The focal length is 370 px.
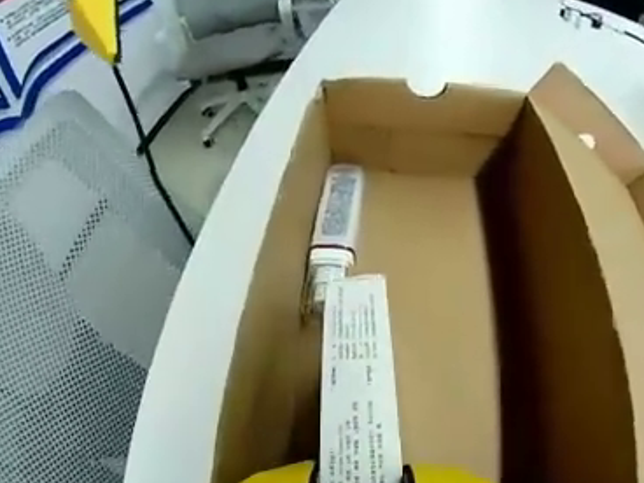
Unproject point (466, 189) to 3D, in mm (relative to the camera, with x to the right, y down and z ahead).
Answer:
(118, -46, 288)

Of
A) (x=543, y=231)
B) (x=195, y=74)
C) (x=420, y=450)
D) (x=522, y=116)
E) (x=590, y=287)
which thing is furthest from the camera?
(x=195, y=74)

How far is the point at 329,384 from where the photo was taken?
0.409 ft

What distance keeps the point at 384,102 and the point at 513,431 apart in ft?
0.774

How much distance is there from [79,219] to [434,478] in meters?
0.264

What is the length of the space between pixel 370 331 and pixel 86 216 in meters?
0.219

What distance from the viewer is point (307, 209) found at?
234mm

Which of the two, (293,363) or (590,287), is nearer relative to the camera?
(590,287)

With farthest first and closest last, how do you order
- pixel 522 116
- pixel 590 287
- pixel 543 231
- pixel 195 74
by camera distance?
pixel 195 74
pixel 522 116
pixel 543 231
pixel 590 287

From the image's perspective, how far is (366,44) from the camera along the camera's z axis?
526 mm

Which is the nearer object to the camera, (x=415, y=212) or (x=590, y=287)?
(x=590, y=287)

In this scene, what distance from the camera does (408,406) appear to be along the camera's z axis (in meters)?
0.186

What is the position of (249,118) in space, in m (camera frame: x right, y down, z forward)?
(-0.386, -0.655, 1.848)

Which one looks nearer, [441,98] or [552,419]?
[552,419]

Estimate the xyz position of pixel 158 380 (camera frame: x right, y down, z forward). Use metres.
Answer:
(-0.112, 0.088, 0.218)

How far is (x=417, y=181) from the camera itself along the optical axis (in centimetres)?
29.9

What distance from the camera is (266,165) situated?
1.116ft

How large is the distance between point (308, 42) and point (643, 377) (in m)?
0.615

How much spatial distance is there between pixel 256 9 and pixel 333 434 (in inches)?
74.14

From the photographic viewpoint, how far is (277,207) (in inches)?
7.12

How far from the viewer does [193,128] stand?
1.885 meters

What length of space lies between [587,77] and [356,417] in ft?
2.088

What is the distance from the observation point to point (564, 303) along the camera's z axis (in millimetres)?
158
